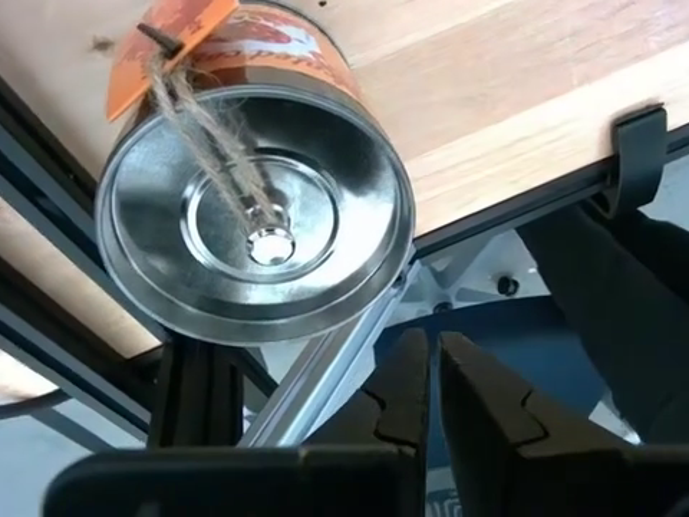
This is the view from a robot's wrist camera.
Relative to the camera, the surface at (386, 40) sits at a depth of 18.1 centimeters.
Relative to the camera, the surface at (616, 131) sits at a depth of 21.6 centimeters.
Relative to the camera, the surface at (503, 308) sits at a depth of 84.0 centimeters.
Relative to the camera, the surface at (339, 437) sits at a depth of 6.0 centimeters.
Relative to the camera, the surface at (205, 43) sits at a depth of 11.6 centimeters.
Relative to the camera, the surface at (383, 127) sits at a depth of 20.4 centimeters.
